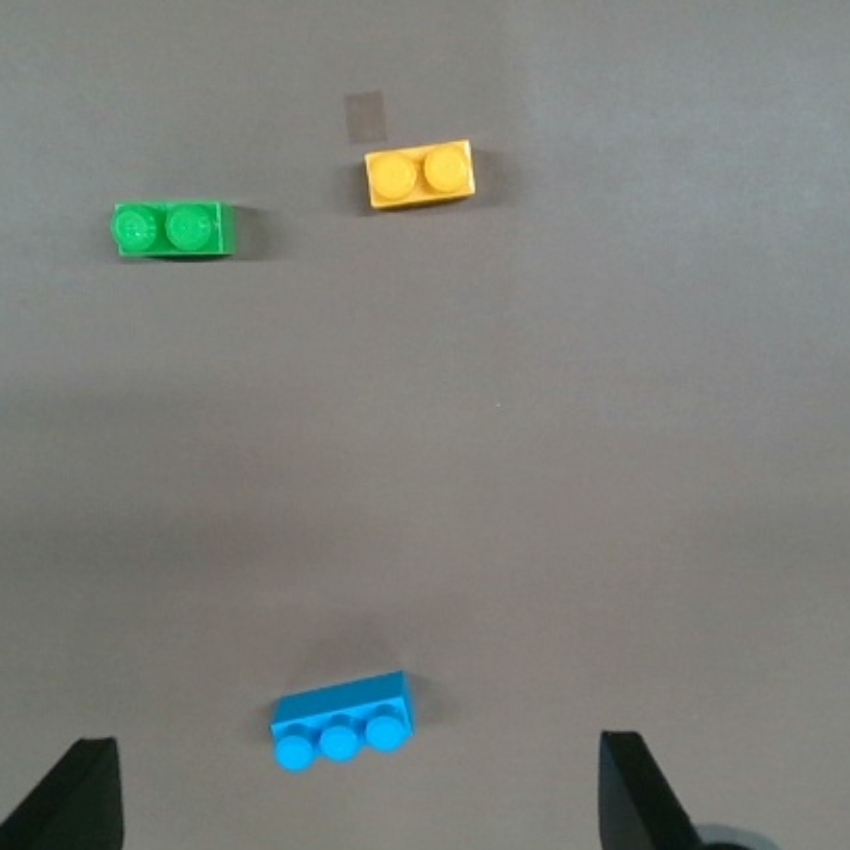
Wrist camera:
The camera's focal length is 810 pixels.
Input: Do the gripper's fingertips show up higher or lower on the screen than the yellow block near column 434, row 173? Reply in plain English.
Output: In the frame, the gripper's fingertips appear lower than the yellow block near column 434, row 173.
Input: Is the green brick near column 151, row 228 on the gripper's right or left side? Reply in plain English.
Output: Relative to my fingers, the green brick near column 151, row 228 is on my left.
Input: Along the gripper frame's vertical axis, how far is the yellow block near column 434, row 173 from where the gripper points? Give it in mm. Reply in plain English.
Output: The TCP, moving up or down in gripper coordinates to center on the yellow block near column 434, row 173, needs to go 193 millimetres up.
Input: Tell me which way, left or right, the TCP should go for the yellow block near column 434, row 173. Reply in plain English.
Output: With the gripper as reference, the yellow block near column 434, row 173 sits to the right.
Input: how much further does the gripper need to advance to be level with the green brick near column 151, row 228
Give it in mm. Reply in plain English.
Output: The gripper's remaining advance to be level with the green brick near column 151, row 228 is 319 millimetres.
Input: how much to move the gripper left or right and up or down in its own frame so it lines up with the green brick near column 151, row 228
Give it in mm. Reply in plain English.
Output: Aligning the claw with the green brick near column 151, row 228 in the end effector's frame takes 144 millimetres left and 161 millimetres up.
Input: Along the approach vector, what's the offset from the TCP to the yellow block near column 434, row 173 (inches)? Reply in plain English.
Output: Projected onto the approach axis, the distance from the fingertips to the yellow block near column 434, row 173 comes to 12.8 inches.
